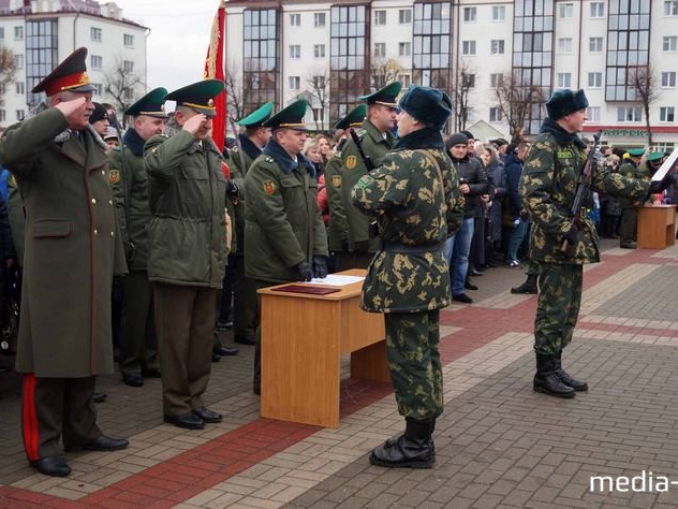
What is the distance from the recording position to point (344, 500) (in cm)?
489

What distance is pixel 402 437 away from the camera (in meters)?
5.51

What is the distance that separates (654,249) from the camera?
1930 cm

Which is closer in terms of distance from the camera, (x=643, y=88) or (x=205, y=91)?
(x=205, y=91)

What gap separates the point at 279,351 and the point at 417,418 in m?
1.40

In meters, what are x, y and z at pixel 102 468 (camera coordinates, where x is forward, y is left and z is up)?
(5.43, 1.47, -1.33)

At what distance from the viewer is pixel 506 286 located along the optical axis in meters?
13.6

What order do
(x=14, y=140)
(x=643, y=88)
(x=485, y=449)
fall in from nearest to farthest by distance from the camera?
(x=14, y=140), (x=485, y=449), (x=643, y=88)

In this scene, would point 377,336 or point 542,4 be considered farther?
point 542,4

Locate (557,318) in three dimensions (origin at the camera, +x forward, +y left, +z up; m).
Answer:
(7.10, -1.80, -0.53)

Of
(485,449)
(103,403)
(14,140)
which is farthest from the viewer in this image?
(103,403)

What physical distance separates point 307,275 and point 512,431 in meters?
1.96

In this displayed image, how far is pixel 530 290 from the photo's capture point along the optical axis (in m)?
12.8

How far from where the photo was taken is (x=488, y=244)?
51.6ft

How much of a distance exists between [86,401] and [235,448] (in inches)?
40.1

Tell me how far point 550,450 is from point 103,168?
11.3 ft

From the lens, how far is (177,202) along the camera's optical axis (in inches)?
241

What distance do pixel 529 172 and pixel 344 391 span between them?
7.78 ft

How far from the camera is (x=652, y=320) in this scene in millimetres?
10715

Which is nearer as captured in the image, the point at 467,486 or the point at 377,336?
the point at 467,486

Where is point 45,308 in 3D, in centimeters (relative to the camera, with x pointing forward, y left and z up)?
(523, 175, -32)

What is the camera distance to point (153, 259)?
6127 mm

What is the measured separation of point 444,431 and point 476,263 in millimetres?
8972
